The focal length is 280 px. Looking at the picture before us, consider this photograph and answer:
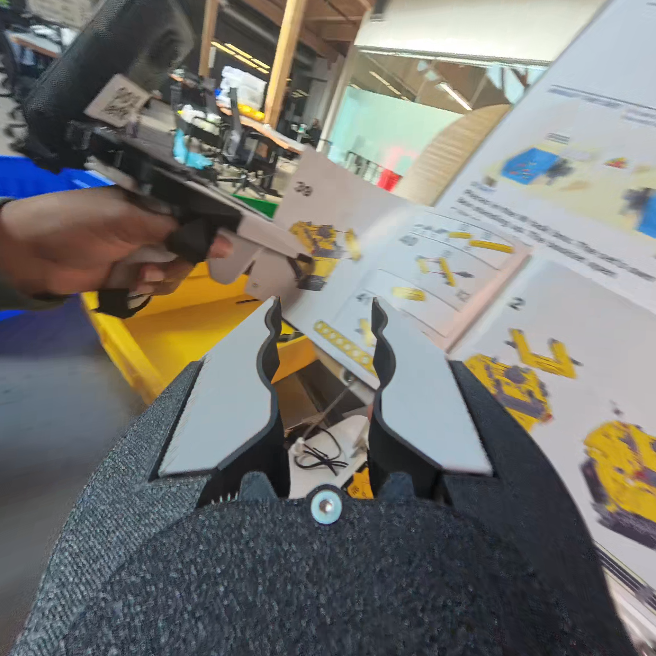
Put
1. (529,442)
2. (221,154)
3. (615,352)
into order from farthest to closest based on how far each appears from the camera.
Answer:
1. (221,154)
2. (615,352)
3. (529,442)

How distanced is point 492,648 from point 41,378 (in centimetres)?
39.8

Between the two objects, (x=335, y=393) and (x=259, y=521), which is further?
(x=335, y=393)

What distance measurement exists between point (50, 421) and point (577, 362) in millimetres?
414

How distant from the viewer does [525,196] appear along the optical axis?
7.25 inches

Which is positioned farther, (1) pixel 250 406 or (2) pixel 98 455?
(2) pixel 98 455

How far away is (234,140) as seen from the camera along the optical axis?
3051 mm

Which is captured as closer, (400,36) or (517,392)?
(517,392)

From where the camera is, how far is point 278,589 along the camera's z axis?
4.2 centimetres

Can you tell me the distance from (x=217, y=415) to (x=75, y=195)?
192 mm

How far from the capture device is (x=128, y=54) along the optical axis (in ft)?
0.51

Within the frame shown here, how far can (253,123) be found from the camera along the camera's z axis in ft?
12.32

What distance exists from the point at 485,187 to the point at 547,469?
0.20m

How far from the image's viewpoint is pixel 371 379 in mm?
191

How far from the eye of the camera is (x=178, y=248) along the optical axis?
0.19 m

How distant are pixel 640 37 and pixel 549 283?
17.3 cm

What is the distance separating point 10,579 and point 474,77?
546.9 cm

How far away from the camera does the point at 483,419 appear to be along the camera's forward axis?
73 millimetres

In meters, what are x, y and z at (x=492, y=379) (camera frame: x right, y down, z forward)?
(0.102, 0.032, 0.172)

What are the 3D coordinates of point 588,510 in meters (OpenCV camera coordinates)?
(0.138, 0.097, 0.148)

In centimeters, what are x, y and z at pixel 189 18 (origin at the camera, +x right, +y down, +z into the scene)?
(-245.7, -550.3, 495.6)

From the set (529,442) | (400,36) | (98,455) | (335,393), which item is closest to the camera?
(529,442)

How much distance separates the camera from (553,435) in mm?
157
